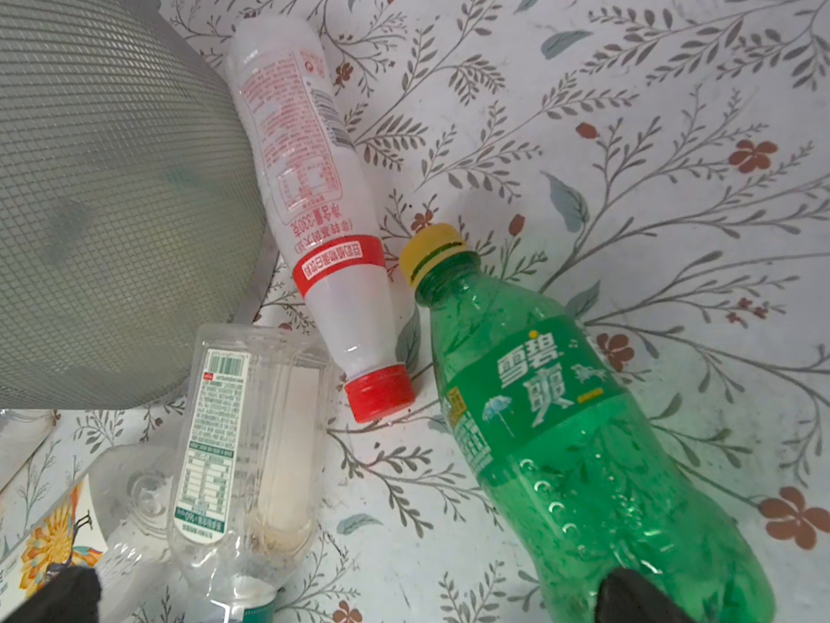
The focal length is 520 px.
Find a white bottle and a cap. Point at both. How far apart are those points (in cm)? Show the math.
White bottle: pixel (312, 182), depth: about 24.3 cm
Cap: pixel (379, 391), depth: about 22.9 cm
Gap in the image plane: about 9.4 cm
Depth gap = 24.3 - 22.9 = 1.4 cm
Straight-line distance = sqrt(gap in the image plane^2 + depth gap^2) = sqrt(9.4^2 + 1.4^2) = 9.5 cm
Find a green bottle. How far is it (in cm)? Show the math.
Pixel: (585, 484)
Edges: (484, 488), (637, 404)
Size in the image = sqrt((637 - 484)^2 + (488 - 404)^2) = 175 px
True size: about 5.5 cm
Distance = focal length * true size / size in the image = 520 * 5.5 / 175 = 16.3 cm
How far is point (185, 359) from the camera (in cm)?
28.7
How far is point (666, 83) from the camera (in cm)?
22.7
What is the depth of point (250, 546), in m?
0.216
